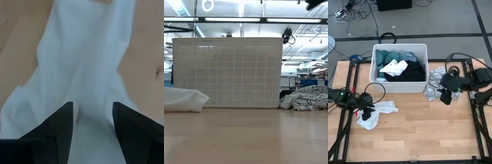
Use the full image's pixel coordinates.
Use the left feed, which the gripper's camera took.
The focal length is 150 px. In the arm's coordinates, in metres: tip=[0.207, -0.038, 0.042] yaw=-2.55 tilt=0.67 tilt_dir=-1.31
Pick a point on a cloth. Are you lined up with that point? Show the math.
Cloth: at (83, 68)
Where the gripper would land if lowered straight down: (84, 112)
Error right in the picture ≈ 0.000 m
Error up in the picture ≈ 0.042 m
Picture right, in the arm's axes = (cos(yaw), sin(yaw)) = (cos(-2.55), sin(-2.55)) = (-0.830, -0.558)
Picture up, in the arm's axes = (-sin(yaw), cos(yaw)) = (0.558, -0.830)
Move = error right * picture right + error up * picture up = 0.000 * (-0.830, -0.558) + 0.042 * (0.558, -0.830) = (0.023, -0.035) m
New position = tip + move = (0.207, -0.038) + (0.023, -0.035) = (0.230, -0.073) m
Distance to move = sqrt(0.023^2 + (-0.035)^2) = 0.042 m
Lined up (within 0.02 m)? 0.042 >= 0.02, so no
